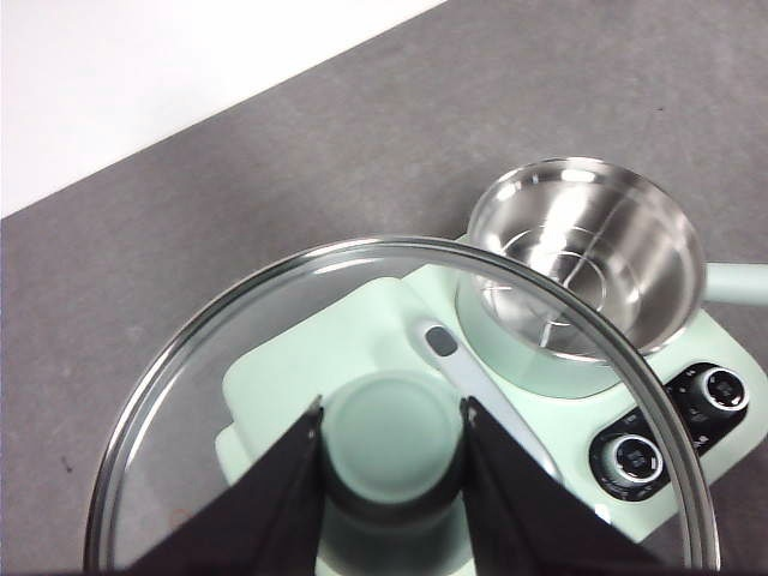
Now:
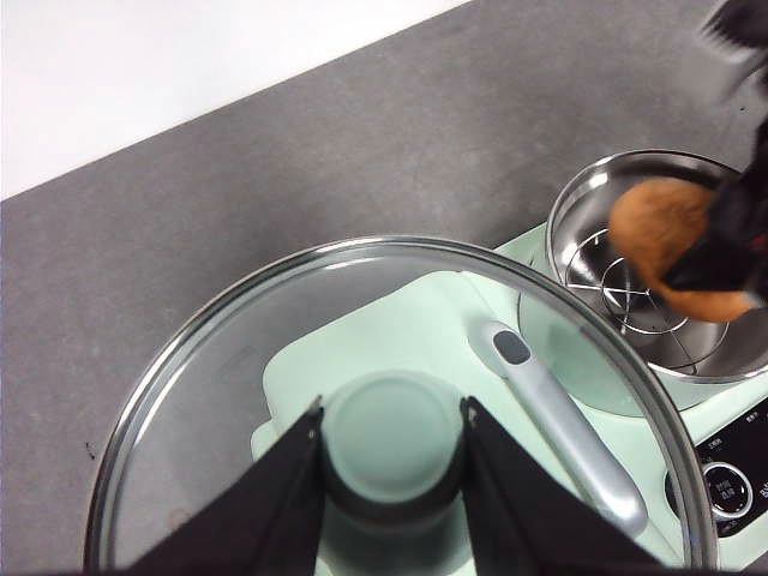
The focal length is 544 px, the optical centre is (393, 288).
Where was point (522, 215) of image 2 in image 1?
[463, 221]
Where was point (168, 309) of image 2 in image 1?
[134, 327]
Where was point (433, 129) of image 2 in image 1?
[377, 143]
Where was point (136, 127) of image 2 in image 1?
[94, 158]
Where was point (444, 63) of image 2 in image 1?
[385, 80]
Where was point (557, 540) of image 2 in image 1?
on the gripper
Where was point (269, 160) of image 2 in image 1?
[223, 181]
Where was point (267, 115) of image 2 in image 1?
[219, 139]
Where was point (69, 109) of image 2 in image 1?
[28, 146]
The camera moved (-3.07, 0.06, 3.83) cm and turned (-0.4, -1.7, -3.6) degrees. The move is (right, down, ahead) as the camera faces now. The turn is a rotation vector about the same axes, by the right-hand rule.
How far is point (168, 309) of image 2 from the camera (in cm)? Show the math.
In image 1: (134, 327)
Lens distortion: small
Without the rotation = (134, 327) rotated by (0.4, 1.7, 3.6) degrees = (152, 307)
Disparity in x = 152 - 168 = -16 px
Pixels from centre = 152 - 393 = -241 px
Depth = (focal length · move right - pixels from centre · move ahead) / disparity = (544 · (-3.07) - (-241) · 3.83) / (-16) = (-1670.08 - (-923.03)) / (-16) = -747.05 / (-16) = 46.7 cm
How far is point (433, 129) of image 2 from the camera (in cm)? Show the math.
In image 1: (377, 143)
Lens distortion: small
Without the rotation = (377, 143) rotated by (0.4, 1.7, 3.6) degrees = (402, 139)
Disparity in x = 402 - 433 = -31 px
Pixels from centre = 402 - 393 = 9 px
Depth = (focal length · move right - pixels from centre · move ahead) / disparity = (544 · (-3.07) - 9 · 3.83) / (-31) = (-1670.08 - 34.47) / (-31) = -1704.55 / (-31) = 55.0 cm
